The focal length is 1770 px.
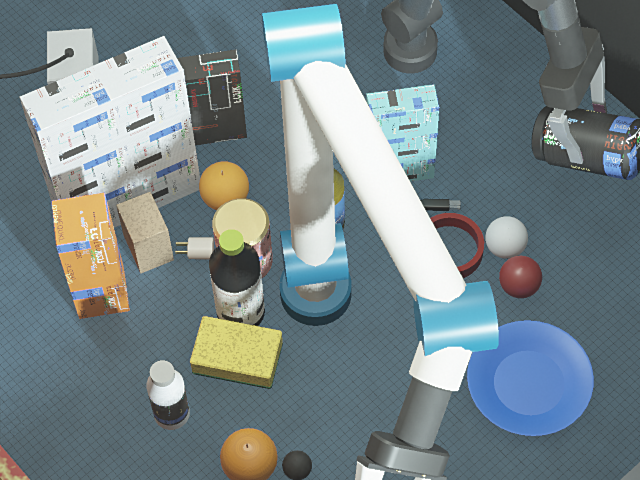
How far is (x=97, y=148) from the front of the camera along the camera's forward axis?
88.40 inches

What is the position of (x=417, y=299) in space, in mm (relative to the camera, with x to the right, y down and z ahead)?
(102, 63, 1864)

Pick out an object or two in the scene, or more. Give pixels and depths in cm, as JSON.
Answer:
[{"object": "plate", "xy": [531, 379], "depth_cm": 230.1}, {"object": "jar", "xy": [595, 142], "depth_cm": 225.5}]

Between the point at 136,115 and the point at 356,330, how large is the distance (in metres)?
0.409

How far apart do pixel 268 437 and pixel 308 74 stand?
56.8 cm

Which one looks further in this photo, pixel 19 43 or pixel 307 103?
pixel 19 43

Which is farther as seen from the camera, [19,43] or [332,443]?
[19,43]

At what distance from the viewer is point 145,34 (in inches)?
101.47

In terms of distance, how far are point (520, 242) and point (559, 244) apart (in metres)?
0.076

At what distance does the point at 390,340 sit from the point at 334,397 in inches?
4.32

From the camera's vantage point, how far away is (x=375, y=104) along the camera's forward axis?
229.6cm

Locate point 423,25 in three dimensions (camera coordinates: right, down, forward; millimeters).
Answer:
(143, -296, 2452)

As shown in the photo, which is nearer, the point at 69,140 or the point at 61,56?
the point at 69,140

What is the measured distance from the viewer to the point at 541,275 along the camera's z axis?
7.657 ft

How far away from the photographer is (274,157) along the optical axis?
247.3 centimetres

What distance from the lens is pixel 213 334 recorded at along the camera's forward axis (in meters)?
2.304

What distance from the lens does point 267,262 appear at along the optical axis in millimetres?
2359

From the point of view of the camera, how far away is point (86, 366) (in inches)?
91.59
